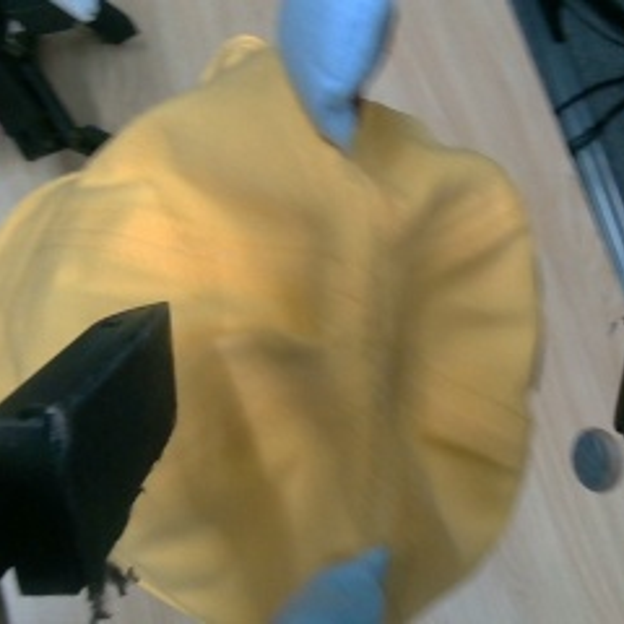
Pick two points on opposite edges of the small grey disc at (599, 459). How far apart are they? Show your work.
Actual span ≈ 5.0 cm
Opposite edges: (599, 427), (599, 492)
Span in the image = 492 - 427 = 65 px
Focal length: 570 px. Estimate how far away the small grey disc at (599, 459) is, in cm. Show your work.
Depth = focal length * actual span / span in the image = 570 * 5.0 / 65 = 43.8 cm
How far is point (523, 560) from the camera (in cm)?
40.9
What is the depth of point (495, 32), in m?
0.513
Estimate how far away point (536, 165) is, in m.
0.493
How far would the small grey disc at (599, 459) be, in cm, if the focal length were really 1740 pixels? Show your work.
Depth = focal length * actual span / span in the image = 1740 * 5.0 / 65 = 133.8 cm
